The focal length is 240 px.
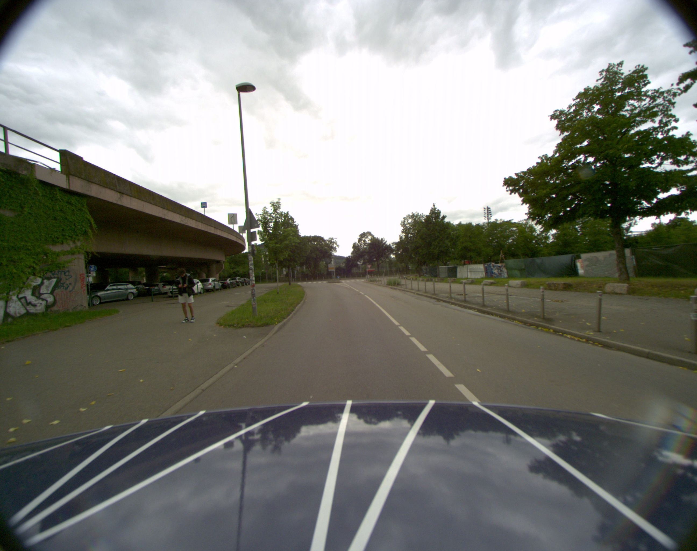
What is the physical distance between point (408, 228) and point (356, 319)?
34.6 metres

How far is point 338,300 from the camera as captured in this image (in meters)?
15.6

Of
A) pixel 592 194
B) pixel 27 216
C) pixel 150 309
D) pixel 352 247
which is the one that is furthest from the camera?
pixel 352 247

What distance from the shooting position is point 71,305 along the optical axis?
35.3 ft

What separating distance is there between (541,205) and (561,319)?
7092 millimetres

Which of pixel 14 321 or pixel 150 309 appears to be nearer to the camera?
pixel 14 321

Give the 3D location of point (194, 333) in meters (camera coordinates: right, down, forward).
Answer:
(-4.81, 1.71, 7.55)

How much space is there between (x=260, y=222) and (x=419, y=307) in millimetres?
11565

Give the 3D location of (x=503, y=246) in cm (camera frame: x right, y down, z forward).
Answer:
(3352, -683, 5338)

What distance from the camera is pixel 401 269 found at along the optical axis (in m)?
79.3

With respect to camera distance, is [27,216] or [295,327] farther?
[27,216]

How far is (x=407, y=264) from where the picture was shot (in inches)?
2949

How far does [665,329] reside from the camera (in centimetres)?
562

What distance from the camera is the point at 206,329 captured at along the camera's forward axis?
8.05 meters

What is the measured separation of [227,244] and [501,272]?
3773 centimetres

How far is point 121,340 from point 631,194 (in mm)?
19361

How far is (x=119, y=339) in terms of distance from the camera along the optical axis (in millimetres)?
6798

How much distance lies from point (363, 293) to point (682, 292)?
1546 centimetres

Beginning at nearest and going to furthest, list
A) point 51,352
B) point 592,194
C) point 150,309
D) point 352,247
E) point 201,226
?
point 51,352 → point 592,194 → point 150,309 → point 201,226 → point 352,247

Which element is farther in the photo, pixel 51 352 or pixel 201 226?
pixel 201 226

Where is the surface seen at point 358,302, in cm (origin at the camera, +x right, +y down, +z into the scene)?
(48, 139, 1409)

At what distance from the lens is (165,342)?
6.59m

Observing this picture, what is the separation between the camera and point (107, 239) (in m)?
17.2
